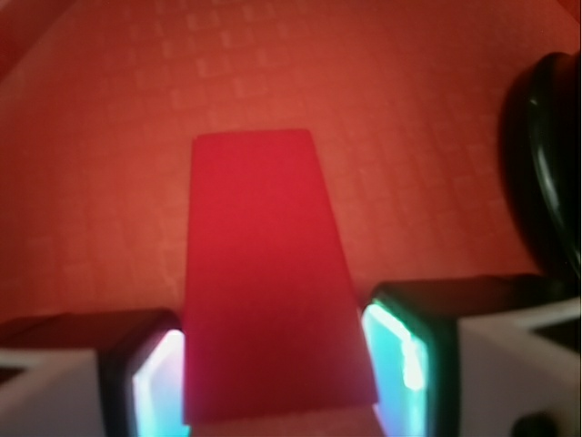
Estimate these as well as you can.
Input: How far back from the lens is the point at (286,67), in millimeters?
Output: The distance from the camera to the point at (286,67) is 86 mm.
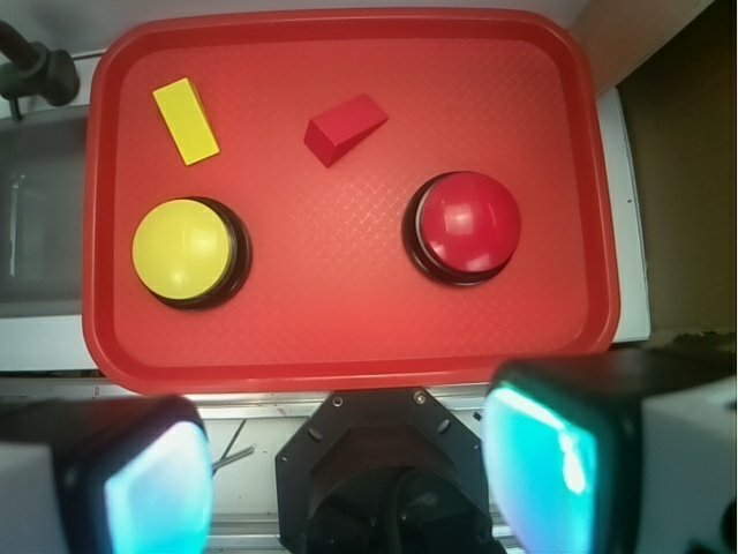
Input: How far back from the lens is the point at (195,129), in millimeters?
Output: The distance from the camera to the point at (195,129) is 290 mm.
